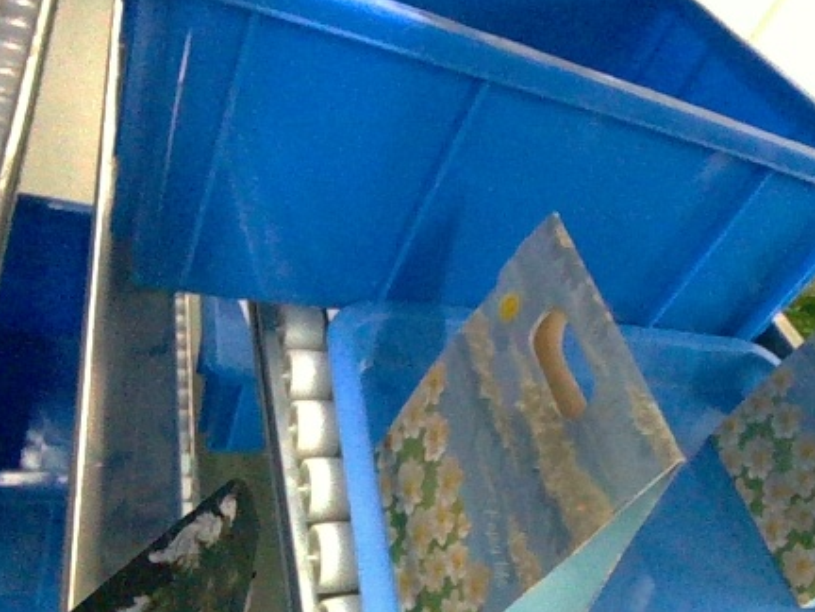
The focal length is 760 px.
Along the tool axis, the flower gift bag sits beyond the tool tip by 5.4in.
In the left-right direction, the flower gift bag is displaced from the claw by 0.3in to the left.
